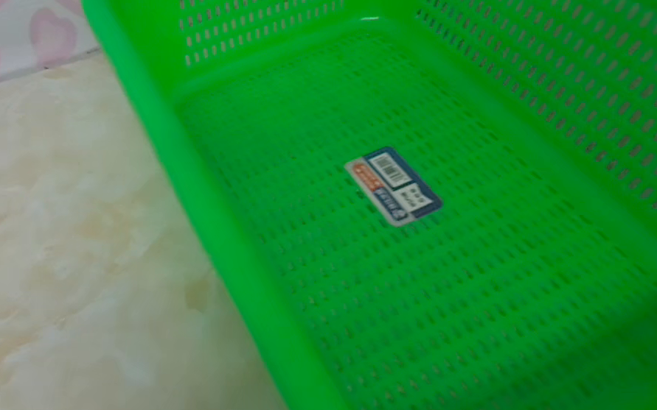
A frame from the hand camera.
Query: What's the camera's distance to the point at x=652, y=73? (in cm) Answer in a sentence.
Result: The point at x=652, y=73 sits 30.1 centimetres from the camera.
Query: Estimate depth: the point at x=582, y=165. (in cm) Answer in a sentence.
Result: Along the camera's viewing axis, the point at x=582, y=165 is 33.6 centimetres out.
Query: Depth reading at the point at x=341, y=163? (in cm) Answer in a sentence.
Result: The camera depth at the point at x=341, y=163 is 33.4 centimetres.
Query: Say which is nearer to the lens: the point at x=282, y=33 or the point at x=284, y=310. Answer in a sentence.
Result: In the comparison between the point at x=282, y=33 and the point at x=284, y=310, the closer to the camera is the point at x=284, y=310.
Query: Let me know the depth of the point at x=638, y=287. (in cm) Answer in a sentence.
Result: The distance between the camera and the point at x=638, y=287 comes out to 30.0 centimetres.
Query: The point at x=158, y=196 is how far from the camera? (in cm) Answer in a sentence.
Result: The camera sees the point at x=158, y=196 at a depth of 30.8 centimetres.
